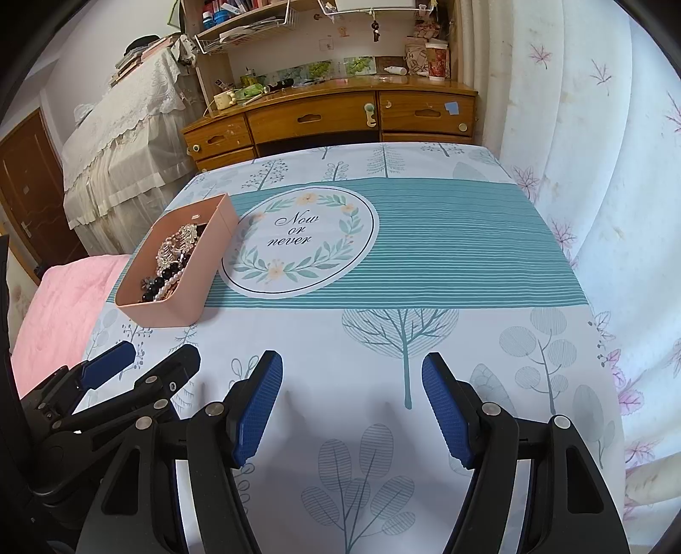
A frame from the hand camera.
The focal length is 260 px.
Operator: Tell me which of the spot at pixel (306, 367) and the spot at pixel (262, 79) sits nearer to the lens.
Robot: Pretty sure it's the spot at pixel (306, 367).
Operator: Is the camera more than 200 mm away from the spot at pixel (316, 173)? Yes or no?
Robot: Yes
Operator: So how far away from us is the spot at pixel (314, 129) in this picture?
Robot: 903 mm.
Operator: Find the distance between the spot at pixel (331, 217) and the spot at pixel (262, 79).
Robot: Just about 1458 mm.
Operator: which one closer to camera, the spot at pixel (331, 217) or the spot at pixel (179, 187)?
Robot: The spot at pixel (331, 217) is closer.
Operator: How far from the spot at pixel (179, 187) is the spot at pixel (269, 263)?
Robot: 1307 mm
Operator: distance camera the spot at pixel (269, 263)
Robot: Its depth is about 298 mm.
